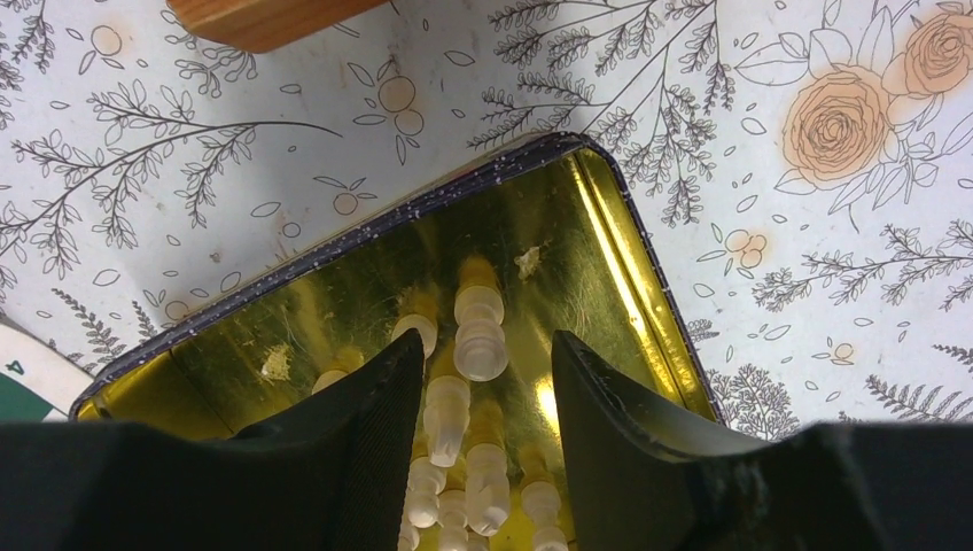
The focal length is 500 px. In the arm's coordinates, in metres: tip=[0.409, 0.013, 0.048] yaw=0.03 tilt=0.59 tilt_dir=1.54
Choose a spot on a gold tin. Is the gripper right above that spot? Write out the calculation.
Gold tin: at (535, 209)
Going straight down, the gripper lands at: (488, 342)
Offset right in the picture ≈ 0.018 m
Offset up in the picture ≈ 0.033 m
Picture right, in the arm's axes = (cos(yaw), sin(yaw)) = (cos(0.03), sin(0.03)) = (1.000, 0.030)
Picture up, in the arm's axes = (-sin(yaw), cos(yaw)) = (-0.030, 1.000)
Move = offset right × picture right + offset up × picture up = 0.018 × (1.000, 0.030) + 0.033 × (-0.030, 1.000) = (0.017, 0.034) m
Goal = tip + move = (0.409, 0.013) + (0.017, 0.034) = (0.426, 0.047) m
Distance to move = √(0.017² + 0.034²) = 0.038 m
Lined up (within 0.02 m)? 0.038 ≥ 0.02, so no
